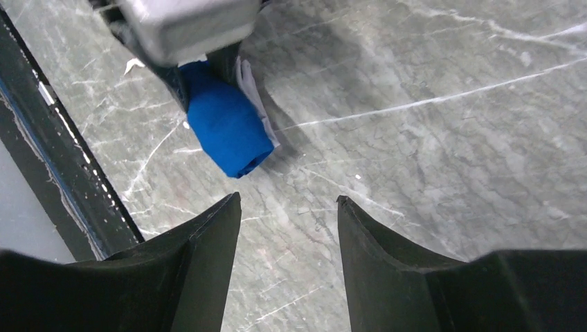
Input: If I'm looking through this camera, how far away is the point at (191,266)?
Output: 8.2 centimeters
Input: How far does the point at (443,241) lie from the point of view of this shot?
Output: 23.2 centimeters
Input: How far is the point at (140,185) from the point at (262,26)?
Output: 21.4 centimeters
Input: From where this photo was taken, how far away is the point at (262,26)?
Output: 24.8 centimeters
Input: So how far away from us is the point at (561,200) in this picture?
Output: 20.0 centimeters
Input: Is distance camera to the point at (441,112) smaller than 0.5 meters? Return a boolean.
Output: True
